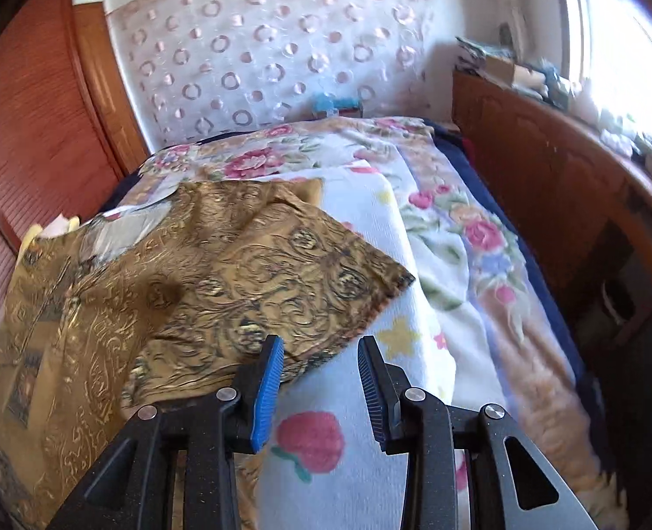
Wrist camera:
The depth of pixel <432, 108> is 1.610 m.
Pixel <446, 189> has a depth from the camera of 0.704 m.
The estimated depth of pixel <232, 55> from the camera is 1.358 m.
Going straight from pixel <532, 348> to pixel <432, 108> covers 1.838 m.
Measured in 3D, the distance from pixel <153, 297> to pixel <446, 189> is 0.755 m.
